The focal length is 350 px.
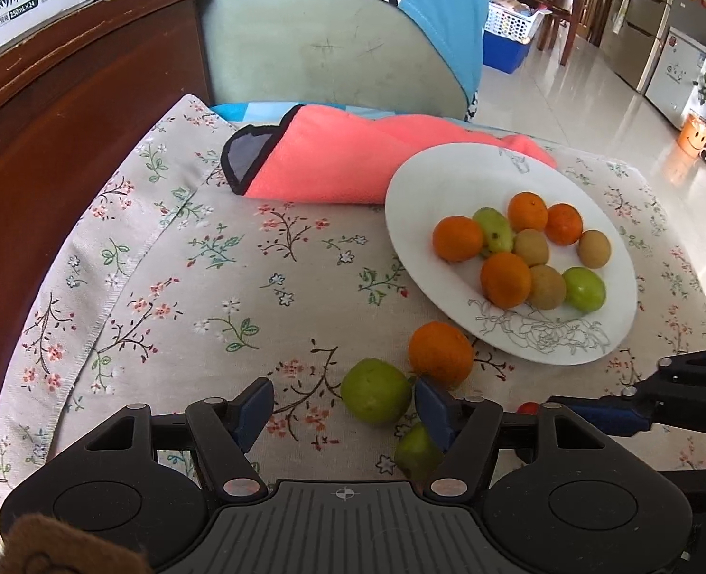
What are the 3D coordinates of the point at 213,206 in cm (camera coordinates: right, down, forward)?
(-10.9, -6.4, 25.8)

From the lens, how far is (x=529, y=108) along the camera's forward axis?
1.166 metres

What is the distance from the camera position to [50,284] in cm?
16.8

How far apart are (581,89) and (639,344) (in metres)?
2.086

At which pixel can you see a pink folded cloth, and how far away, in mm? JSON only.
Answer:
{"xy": [346, 160], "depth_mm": 256}

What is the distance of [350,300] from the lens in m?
0.208

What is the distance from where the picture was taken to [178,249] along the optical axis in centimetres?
23.1

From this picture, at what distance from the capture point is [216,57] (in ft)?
1.130

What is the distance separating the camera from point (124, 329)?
0.191 meters

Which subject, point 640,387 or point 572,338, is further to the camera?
point 572,338

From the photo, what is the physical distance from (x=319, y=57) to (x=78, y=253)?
1.040ft

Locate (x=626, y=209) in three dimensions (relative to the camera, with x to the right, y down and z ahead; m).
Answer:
(0.298, -0.087, 0.295)

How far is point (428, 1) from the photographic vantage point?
0.868 ft

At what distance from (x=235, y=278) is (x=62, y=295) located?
0.394 feet

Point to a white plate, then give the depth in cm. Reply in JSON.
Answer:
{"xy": [421, 198], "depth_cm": 24.5}

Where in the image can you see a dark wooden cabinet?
[61, 127]

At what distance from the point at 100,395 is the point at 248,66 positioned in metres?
0.381

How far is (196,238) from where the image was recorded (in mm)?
237

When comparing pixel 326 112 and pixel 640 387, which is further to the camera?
pixel 326 112

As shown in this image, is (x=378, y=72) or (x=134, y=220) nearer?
(x=134, y=220)
